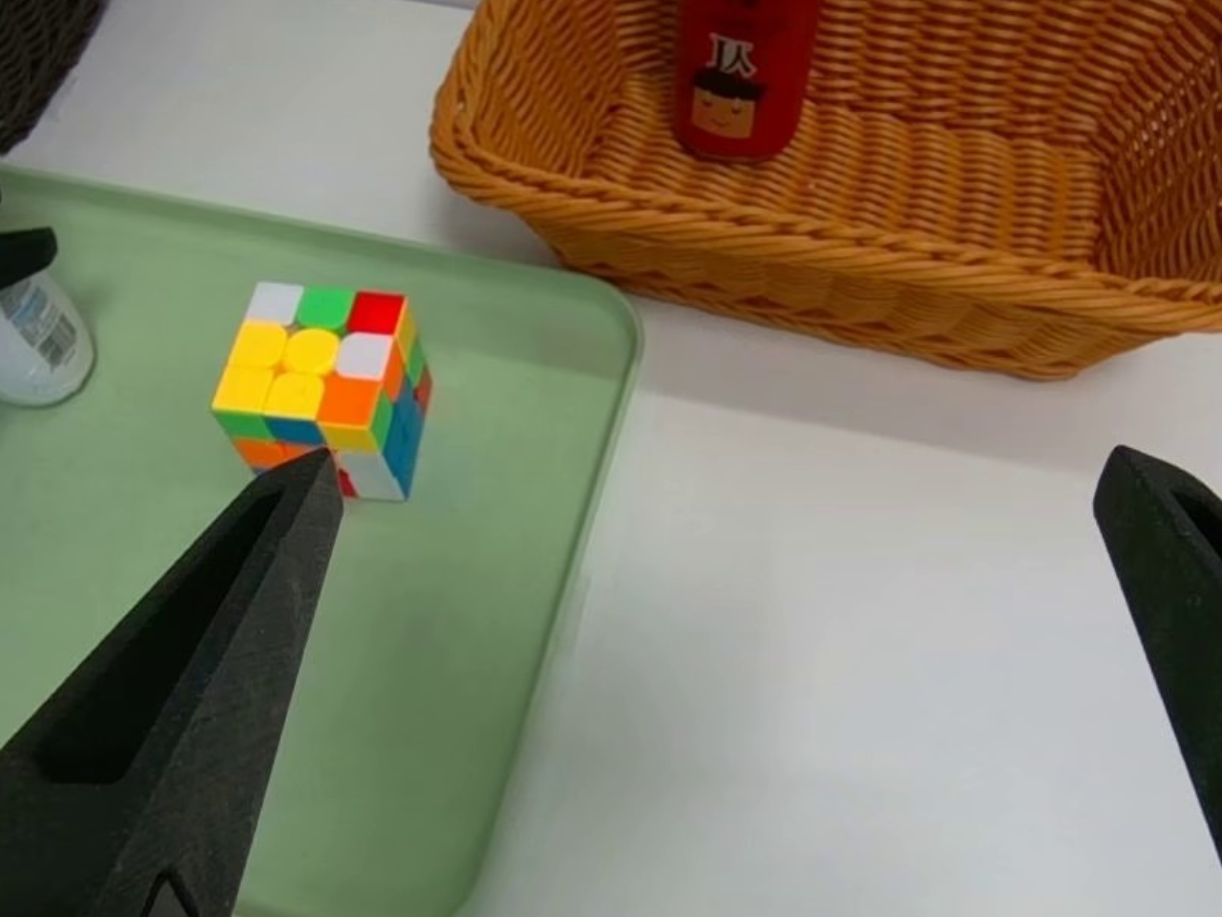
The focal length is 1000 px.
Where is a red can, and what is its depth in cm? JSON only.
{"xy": [725, 36], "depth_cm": 38.4}
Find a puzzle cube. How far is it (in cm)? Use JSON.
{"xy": [324, 384], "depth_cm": 33.4}
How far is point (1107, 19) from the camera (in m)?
0.409
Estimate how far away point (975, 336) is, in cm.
37.7
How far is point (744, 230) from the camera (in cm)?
32.7
